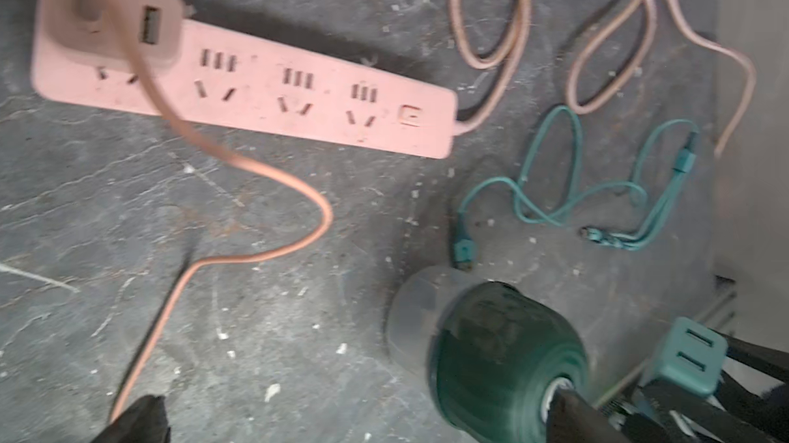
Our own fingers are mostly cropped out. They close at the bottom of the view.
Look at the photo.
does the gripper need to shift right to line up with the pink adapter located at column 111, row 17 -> nope
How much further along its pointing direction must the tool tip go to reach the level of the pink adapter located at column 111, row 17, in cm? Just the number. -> 9
